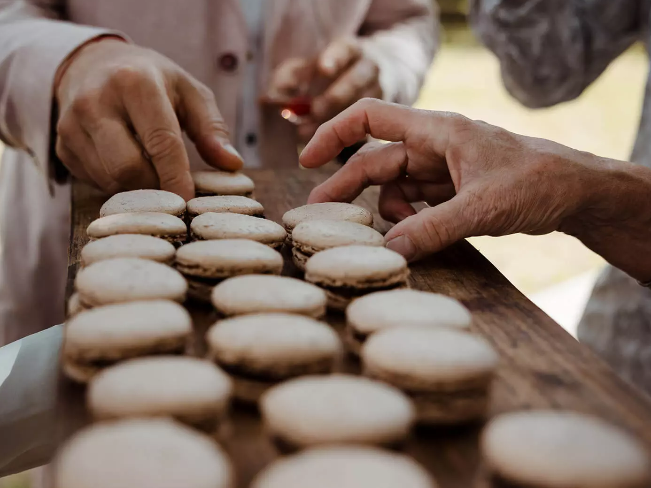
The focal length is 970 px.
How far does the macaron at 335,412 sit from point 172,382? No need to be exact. 50 mm
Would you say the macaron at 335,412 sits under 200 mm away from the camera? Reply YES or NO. NO
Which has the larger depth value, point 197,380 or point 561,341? Point 561,341
